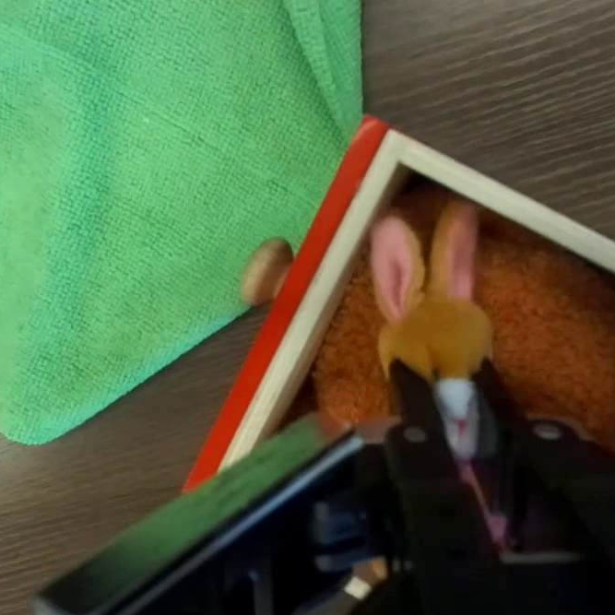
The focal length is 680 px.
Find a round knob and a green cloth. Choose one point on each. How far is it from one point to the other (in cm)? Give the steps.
Round knob: at (268, 264), depth: about 23.2 cm
Green cloth: at (47, 155), depth: about 25.4 cm
Offset in the image plane: about 9.5 cm
Depth offset = 25.4 - 23.2 = 2.2 cm
Straight-line distance = sqrt(offset in the image plane^2 + depth offset^2) = sqrt(9.5^2 + 2.2^2) = 9.8 cm
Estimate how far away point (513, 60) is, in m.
0.230
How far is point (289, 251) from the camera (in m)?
0.238
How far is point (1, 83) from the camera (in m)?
0.253
